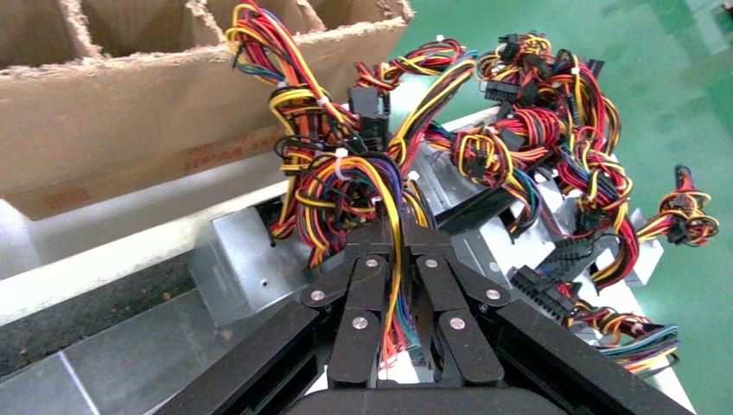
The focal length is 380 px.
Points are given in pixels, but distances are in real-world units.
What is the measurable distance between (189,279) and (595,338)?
1.225ft

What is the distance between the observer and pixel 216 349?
344 mm

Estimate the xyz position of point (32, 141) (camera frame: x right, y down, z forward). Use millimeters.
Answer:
(-234, -49, 259)

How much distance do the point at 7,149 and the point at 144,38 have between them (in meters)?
0.152

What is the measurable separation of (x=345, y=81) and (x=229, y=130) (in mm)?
135

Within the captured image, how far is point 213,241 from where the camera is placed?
0.800 feet

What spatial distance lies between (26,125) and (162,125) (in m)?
0.091

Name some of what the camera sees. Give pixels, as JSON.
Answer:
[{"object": "wires", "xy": [363, 200]}]

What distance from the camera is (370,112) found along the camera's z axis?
236 millimetres

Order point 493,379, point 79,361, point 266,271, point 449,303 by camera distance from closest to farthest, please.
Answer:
point 493,379 < point 449,303 < point 266,271 < point 79,361

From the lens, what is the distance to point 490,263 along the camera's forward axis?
1.071ft

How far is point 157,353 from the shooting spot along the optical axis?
323 mm

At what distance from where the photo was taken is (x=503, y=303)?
0.321 feet

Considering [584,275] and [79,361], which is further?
[584,275]

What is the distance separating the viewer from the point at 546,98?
35.2cm

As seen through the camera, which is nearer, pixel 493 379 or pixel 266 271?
pixel 493 379

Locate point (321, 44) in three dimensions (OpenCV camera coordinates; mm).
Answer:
(-42, -148, 332)

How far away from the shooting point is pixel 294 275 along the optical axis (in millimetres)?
249
